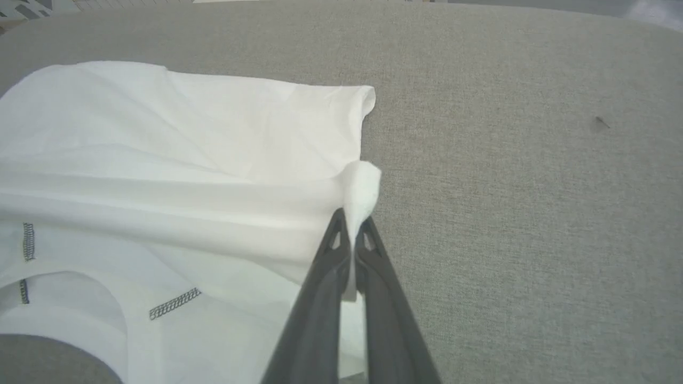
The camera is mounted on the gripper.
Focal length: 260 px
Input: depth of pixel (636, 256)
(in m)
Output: Approximately 0.164 m
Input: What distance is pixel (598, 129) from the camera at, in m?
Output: Approximately 0.205 m
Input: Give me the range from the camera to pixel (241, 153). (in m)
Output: Approximately 0.203 m
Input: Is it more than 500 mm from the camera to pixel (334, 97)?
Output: Nope
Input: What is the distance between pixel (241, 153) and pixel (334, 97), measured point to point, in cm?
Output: Approximately 8.8 cm
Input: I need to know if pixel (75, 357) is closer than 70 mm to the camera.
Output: Nope
